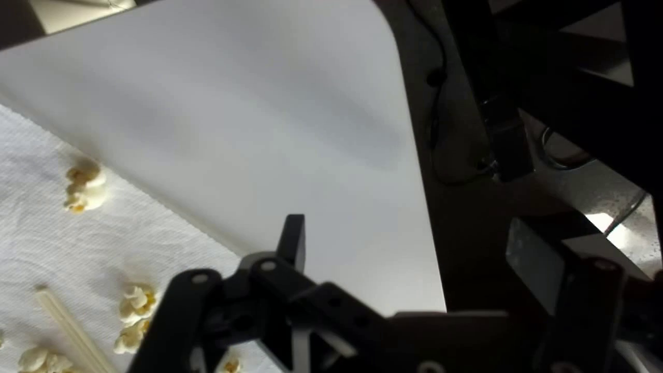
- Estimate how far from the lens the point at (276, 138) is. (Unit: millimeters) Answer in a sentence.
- The point at (276, 138) has a depth from the camera of 174 mm.
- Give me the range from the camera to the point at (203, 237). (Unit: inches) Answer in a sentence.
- The estimated depth of the point at (203, 237) from the camera is 8 in.
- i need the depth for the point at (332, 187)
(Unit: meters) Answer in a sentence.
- The estimated depth of the point at (332, 187) from the camera is 0.19 m.
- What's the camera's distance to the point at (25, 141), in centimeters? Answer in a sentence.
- The camera is separated from the point at (25, 141) by 18 cm.
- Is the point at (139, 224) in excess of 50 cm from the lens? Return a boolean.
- false
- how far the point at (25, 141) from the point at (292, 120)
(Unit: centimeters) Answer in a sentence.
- distance from the point at (25, 141) to the point at (292, 120) is roughly 13 cm
